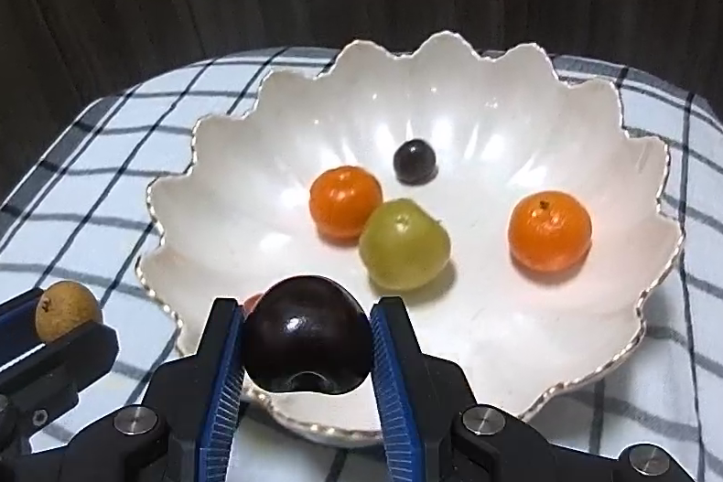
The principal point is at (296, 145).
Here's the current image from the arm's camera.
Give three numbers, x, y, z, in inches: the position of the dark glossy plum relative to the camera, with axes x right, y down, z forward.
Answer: 0.0, 1.4, 4.2
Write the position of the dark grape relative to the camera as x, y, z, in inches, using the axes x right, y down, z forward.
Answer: 2.6, 0.0, 13.9
